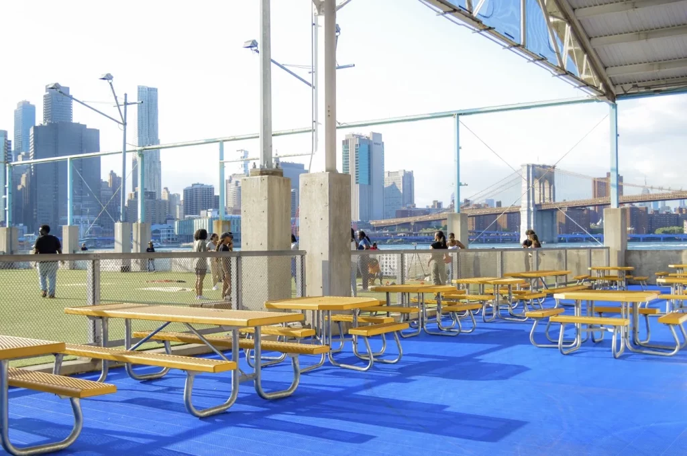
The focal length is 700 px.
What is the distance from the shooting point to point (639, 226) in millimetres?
31250

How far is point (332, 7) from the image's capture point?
34.2 ft

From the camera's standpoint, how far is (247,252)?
8.84 m

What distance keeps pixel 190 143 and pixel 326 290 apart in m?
21.3

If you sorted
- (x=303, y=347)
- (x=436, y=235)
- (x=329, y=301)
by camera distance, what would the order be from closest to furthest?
(x=303, y=347), (x=329, y=301), (x=436, y=235)

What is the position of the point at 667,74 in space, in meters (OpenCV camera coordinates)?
(8.90, -4.22, 19.33)

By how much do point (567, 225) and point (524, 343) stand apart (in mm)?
19224

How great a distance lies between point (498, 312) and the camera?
13703 mm

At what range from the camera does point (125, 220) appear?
3550 centimetres

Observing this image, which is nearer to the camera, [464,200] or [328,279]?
[328,279]

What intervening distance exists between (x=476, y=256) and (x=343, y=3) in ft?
21.2

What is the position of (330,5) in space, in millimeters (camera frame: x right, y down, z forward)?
(-193, -3291, 10398)

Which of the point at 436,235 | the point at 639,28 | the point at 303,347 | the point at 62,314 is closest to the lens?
the point at 303,347

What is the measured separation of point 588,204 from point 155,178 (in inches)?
2214

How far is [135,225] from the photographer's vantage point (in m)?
36.0

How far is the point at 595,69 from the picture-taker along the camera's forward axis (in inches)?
758

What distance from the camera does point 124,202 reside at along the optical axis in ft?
109

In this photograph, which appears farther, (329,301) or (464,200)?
(464,200)

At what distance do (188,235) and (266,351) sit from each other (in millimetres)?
48636

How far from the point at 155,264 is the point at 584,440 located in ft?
18.5

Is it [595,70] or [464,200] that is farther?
[464,200]

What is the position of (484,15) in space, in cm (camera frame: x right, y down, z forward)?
(265, -399, 1324)

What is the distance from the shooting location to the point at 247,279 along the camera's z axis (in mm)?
9016
